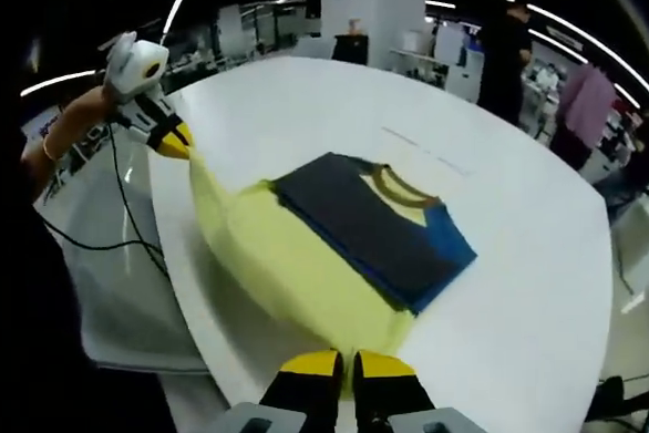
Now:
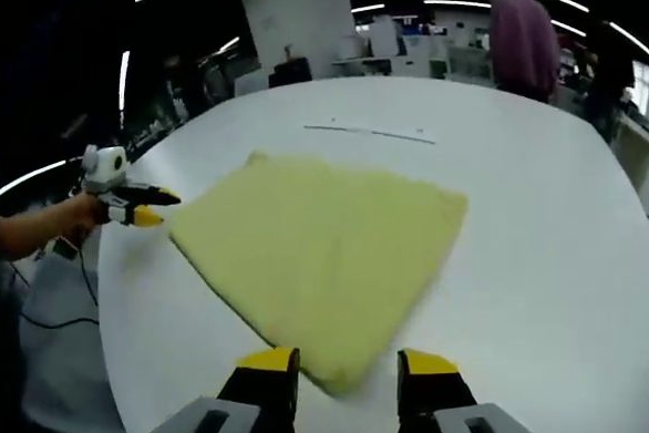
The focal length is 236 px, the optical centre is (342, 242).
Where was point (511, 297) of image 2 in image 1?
[502, 302]
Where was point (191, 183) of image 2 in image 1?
[273, 142]
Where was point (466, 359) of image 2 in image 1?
[475, 325]
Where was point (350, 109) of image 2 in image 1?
[419, 123]
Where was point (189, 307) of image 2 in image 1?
[300, 257]
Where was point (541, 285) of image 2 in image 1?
[519, 301]
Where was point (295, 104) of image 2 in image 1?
[367, 94]
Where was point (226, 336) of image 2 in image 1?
[339, 284]
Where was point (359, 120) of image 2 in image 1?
[427, 139]
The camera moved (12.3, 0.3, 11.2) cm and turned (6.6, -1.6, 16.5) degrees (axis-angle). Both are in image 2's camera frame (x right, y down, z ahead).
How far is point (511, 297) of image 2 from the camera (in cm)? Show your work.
Match in image 1: (502, 302)
Lens distortion: too large to triangulate
Estimated depth ≈ 14.9 cm
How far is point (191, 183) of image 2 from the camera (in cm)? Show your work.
Match in image 1: (273, 142)
Lens distortion: too large to triangulate
Estimated depth ≈ 41.7 cm
